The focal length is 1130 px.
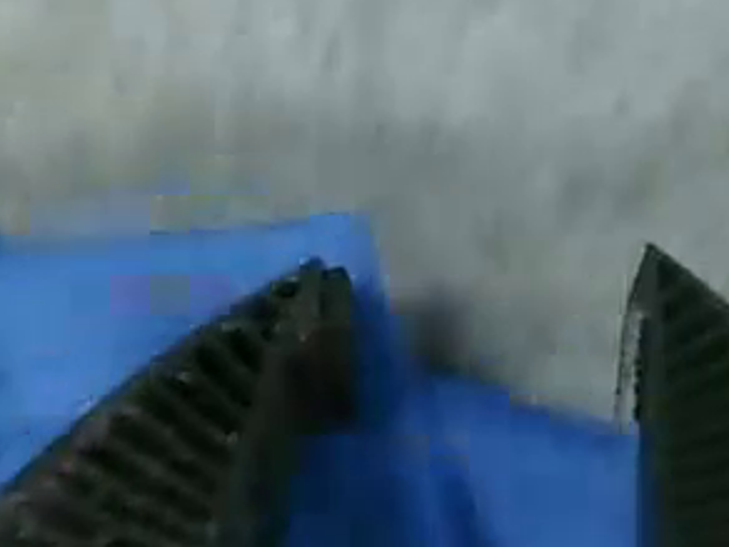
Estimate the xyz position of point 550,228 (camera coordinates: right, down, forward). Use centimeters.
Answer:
(2.5, -0.6, 15.3)

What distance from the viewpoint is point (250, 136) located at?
15.7cm

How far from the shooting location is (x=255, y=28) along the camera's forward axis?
0.154 meters

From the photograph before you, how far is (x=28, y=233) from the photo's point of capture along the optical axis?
0.166 metres

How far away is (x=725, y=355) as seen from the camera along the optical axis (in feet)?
0.374

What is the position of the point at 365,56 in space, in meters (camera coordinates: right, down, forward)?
(0.000, -0.029, 0.152)

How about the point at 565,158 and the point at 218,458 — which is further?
the point at 565,158

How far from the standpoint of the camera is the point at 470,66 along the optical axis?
150 mm

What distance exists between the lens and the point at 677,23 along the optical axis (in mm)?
145

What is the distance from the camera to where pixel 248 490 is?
0.105 metres

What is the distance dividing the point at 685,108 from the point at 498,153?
0.025 meters

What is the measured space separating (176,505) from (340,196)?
2.58 inches

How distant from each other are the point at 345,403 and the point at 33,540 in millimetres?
49

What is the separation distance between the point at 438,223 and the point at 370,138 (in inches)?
0.59

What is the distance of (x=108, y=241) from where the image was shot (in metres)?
0.160

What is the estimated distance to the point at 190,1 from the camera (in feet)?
0.509

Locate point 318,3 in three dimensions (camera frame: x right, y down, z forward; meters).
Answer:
(-0.006, -0.037, 0.152)

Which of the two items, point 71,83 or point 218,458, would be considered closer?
point 218,458

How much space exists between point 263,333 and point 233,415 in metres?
0.015

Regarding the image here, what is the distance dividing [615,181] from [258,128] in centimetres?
4.9
